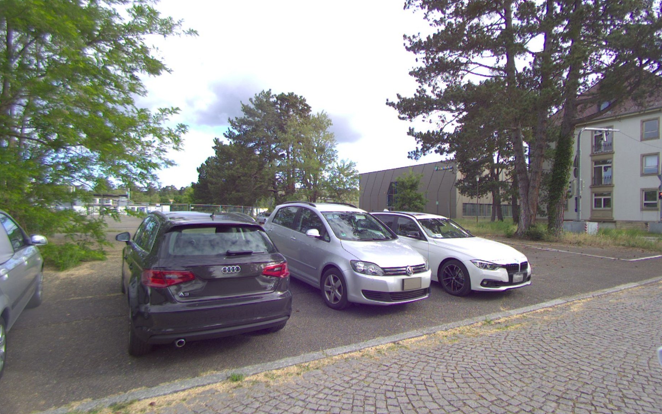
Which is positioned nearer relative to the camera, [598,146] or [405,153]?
[405,153]

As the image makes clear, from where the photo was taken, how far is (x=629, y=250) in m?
13.5

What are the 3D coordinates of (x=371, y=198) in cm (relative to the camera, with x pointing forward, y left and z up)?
(7681, -873, 185)

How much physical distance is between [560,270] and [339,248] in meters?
6.84

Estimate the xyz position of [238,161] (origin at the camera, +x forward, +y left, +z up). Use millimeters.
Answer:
(51071, 13383, 6380)

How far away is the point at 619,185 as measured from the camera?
38240 millimetres

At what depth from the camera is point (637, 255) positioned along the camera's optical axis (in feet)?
40.5

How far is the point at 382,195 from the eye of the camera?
7338cm

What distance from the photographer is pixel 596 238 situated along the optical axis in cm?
1621

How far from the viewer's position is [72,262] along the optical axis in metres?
7.68

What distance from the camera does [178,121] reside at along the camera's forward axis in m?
10.8

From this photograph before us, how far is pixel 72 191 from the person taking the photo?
14.2 m

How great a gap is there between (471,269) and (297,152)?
38.8m

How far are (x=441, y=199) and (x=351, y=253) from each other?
57420mm

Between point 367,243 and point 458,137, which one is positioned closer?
point 367,243

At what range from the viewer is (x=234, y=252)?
3626 millimetres

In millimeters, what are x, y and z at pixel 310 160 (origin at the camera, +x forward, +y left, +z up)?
(41747, 2405, 5307)

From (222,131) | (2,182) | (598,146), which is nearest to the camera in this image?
(2,182)

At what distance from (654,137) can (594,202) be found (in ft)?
29.5

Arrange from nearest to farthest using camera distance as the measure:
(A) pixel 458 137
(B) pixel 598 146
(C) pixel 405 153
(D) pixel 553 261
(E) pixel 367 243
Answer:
(E) pixel 367 243 → (D) pixel 553 261 → (A) pixel 458 137 → (C) pixel 405 153 → (B) pixel 598 146

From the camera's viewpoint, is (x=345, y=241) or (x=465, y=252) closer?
(x=345, y=241)

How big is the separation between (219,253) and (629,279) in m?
9.87

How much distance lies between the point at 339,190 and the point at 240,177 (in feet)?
42.6
